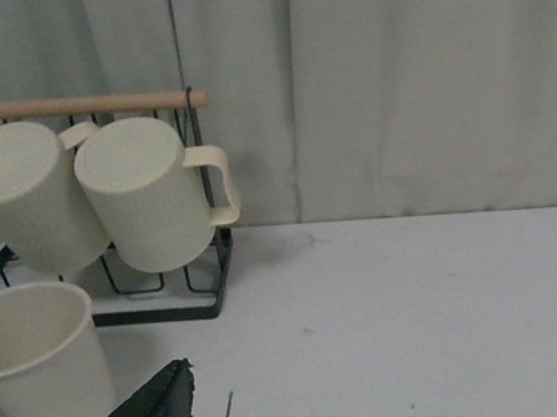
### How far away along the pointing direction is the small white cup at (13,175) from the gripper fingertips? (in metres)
0.307

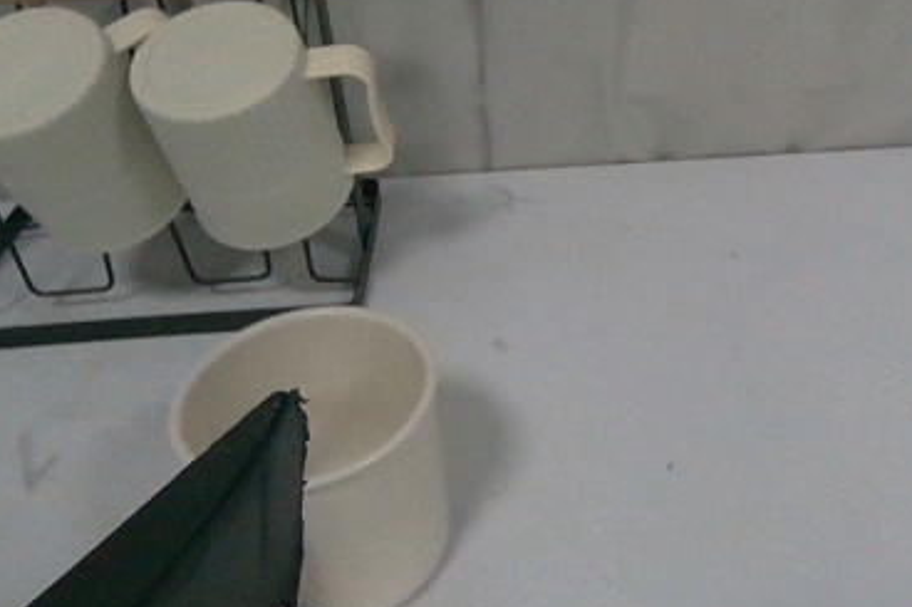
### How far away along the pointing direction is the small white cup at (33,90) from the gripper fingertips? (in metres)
0.310

